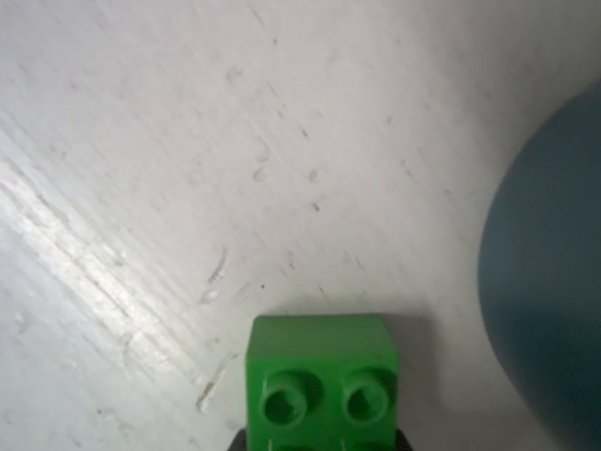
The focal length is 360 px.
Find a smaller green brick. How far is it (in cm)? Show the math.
Position in the image: (319, 362)
Endpoints: (247, 441), (393, 441)
Span in pixels = 393 − 247 = 146 px
Real span ≈ 3.0 cm
Distance from the camera = focal length × real span ÷ span in pixels = 360 × 3.0 ÷ 146 = 7.4 cm
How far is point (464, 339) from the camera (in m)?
0.10
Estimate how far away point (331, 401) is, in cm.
7.4
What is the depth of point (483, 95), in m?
0.08
